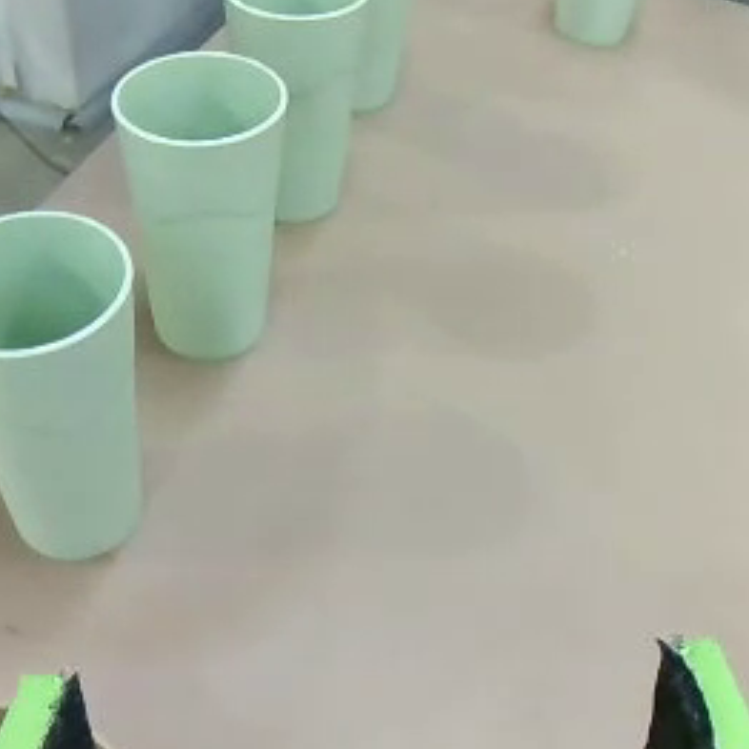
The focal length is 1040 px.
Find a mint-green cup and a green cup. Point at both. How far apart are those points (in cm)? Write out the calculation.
Mint-green cup: pixel (27, 295), depth ≈ 46.2 cm
Green cup: pixel (224, 181), depth ≈ 49.8 cm
Gap across the image ≈ 10.6 cm
Depth gap = 49.8 - 46.2 = 3.6 cm
Total distance = sqrt(gap across the image^2 + depth gap^2) = sqrt(10.6^2 + 3.6^2) = 11.2 cm
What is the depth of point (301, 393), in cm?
59.0
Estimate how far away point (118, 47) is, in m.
2.504
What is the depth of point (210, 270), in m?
0.546
